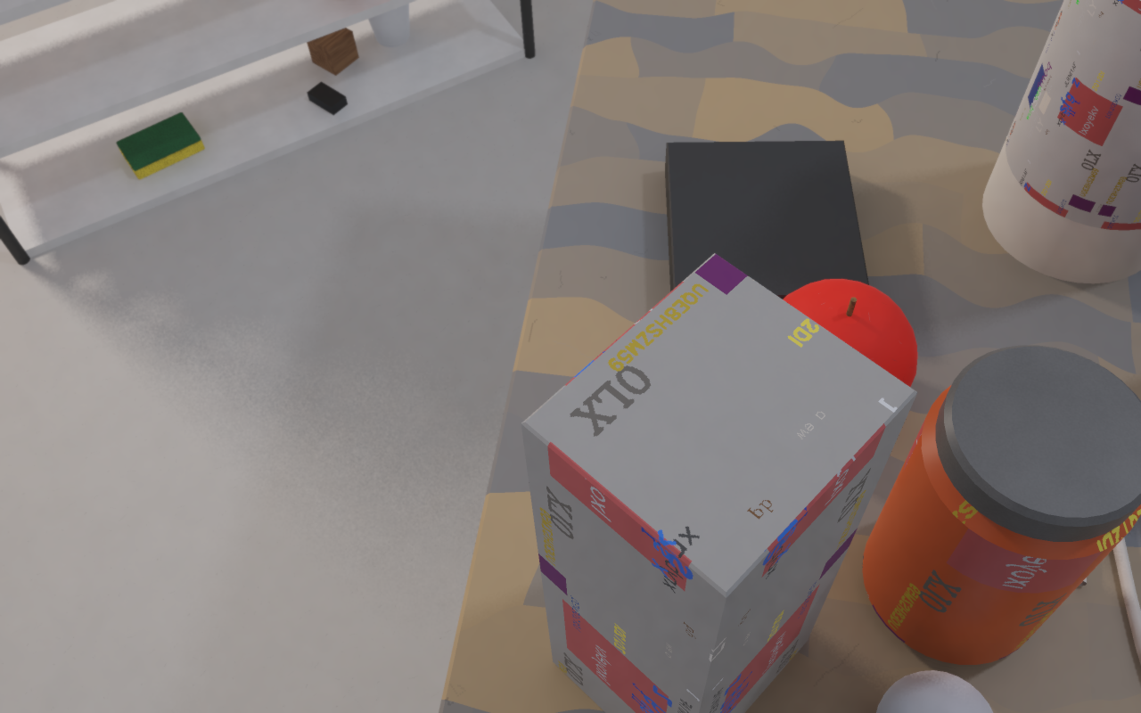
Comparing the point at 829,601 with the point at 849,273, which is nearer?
the point at 829,601

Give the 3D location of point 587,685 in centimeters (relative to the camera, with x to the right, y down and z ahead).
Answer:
(0.7, 12.6, 41.6)

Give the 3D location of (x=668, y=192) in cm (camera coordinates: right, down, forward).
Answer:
(5.0, -8.3, 55.2)

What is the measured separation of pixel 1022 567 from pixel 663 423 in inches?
5.85

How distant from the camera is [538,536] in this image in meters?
0.333

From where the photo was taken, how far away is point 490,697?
42.9cm

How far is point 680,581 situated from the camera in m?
0.266

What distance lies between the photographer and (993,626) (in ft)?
1.277

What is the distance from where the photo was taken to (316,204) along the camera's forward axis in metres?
1.542

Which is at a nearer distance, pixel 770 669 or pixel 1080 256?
pixel 770 669

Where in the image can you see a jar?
(1005, 503)

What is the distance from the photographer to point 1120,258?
51.7cm

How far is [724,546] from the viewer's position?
25.7 centimetres

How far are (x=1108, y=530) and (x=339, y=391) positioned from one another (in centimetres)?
112.7

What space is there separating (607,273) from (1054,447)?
0.837 ft

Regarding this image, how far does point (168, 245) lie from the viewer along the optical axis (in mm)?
1508

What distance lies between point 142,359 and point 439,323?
38.5 cm

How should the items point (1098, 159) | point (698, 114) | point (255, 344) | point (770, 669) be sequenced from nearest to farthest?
1. point (770, 669)
2. point (1098, 159)
3. point (698, 114)
4. point (255, 344)
